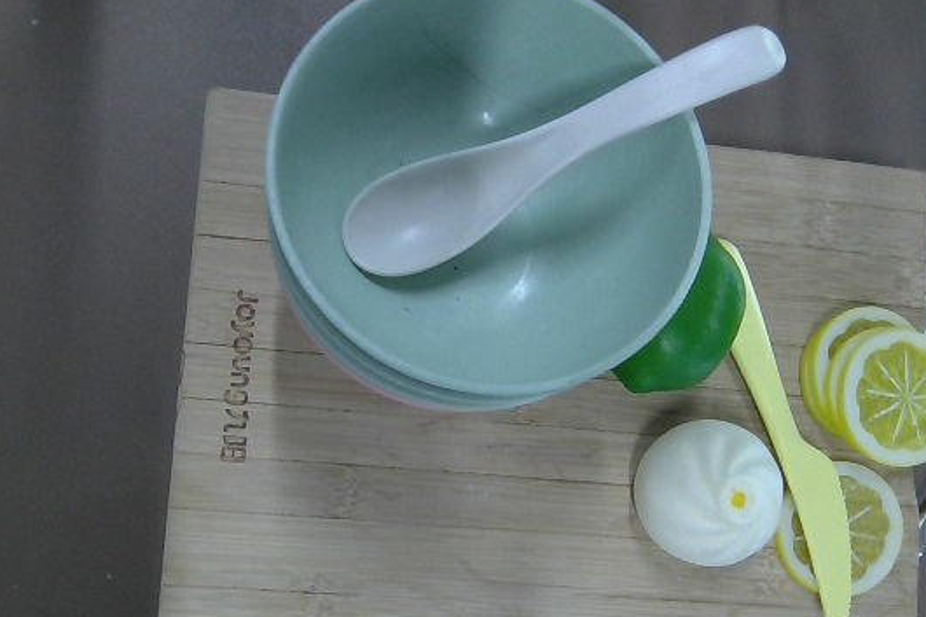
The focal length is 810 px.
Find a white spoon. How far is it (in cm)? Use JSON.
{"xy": [421, 214], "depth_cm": 28.2}
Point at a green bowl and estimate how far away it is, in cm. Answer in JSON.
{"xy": [460, 56], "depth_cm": 28.0}
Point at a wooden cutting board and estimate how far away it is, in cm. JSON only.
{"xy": [359, 533], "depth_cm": 33.8}
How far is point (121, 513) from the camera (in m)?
0.334
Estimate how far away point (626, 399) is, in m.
0.355
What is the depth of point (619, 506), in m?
0.352
